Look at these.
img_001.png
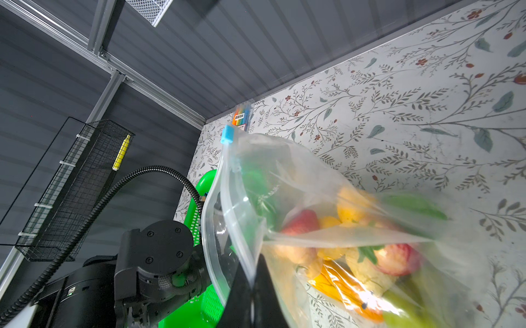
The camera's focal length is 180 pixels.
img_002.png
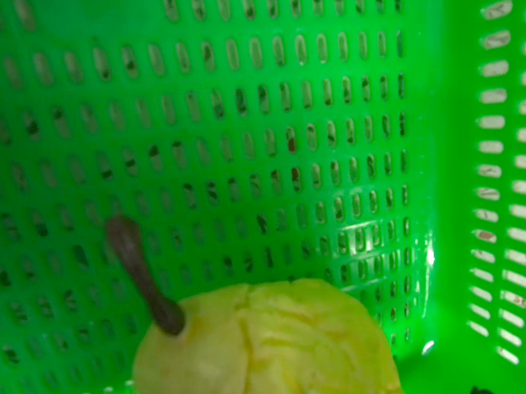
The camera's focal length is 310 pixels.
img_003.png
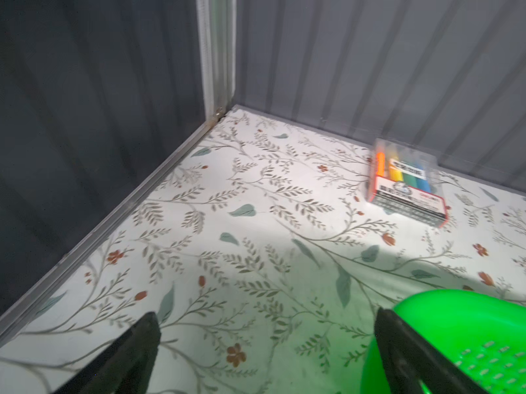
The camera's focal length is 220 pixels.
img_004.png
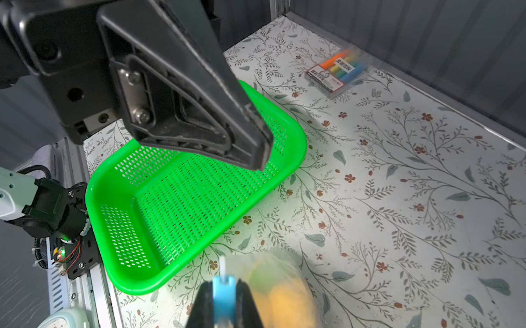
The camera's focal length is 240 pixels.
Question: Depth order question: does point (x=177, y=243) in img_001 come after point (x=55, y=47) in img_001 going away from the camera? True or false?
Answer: False

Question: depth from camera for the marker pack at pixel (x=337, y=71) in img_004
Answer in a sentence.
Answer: The z-distance from the camera to the marker pack at pixel (x=337, y=71) in img_004 is 22.8 inches.

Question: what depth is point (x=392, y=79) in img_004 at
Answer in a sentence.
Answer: The z-distance from the camera to point (x=392, y=79) in img_004 is 22.3 inches.

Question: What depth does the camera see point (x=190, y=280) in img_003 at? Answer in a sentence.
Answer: The distance from the camera to point (x=190, y=280) in img_003 comes out to 8.0 inches.

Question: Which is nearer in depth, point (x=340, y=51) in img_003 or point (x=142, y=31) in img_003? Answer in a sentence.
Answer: Between point (x=340, y=51) in img_003 and point (x=142, y=31) in img_003, the one more in the foreground is point (x=142, y=31) in img_003.

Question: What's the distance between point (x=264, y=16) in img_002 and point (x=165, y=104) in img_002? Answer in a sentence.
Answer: Point (x=264, y=16) in img_002 and point (x=165, y=104) in img_002 sit about 1.4 inches from each other.

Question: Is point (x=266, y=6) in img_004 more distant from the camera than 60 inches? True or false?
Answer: False

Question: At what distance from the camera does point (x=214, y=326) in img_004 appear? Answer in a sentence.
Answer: The distance from the camera to point (x=214, y=326) in img_004 comes out to 3.0 inches.

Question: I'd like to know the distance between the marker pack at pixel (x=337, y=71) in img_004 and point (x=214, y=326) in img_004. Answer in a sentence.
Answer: The marker pack at pixel (x=337, y=71) in img_004 and point (x=214, y=326) in img_004 sit about 23.3 inches from each other.

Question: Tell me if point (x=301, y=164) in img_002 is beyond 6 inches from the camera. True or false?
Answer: False

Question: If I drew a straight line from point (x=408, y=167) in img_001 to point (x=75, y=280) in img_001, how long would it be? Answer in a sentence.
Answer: The distance separating point (x=408, y=167) in img_001 and point (x=75, y=280) in img_001 is roughly 18.4 inches.

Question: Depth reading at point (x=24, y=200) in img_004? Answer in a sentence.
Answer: Relative to the camera, point (x=24, y=200) in img_004 sits at a depth of 12.9 inches.

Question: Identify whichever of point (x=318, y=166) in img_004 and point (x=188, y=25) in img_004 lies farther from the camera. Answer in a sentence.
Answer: Depth comparison of point (x=318, y=166) in img_004 and point (x=188, y=25) in img_004: the farther is point (x=318, y=166) in img_004.

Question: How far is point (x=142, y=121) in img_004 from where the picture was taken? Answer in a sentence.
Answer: Point (x=142, y=121) in img_004 appears at a camera distance of 4.4 inches.

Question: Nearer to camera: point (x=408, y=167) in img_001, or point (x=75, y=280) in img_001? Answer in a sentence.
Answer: Of point (x=408, y=167) in img_001 and point (x=75, y=280) in img_001, the shallower in depth is point (x=75, y=280) in img_001.

